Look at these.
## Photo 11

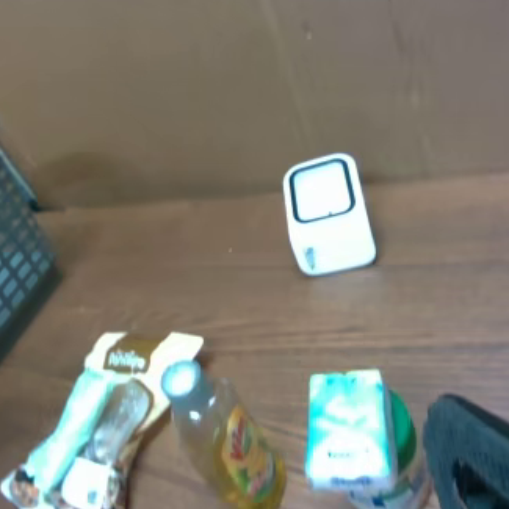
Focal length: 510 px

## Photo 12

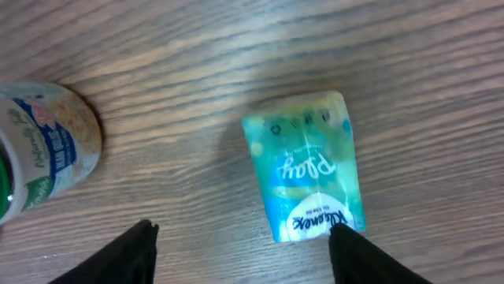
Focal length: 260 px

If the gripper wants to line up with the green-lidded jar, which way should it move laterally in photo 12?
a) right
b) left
b
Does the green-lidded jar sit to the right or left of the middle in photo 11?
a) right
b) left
a
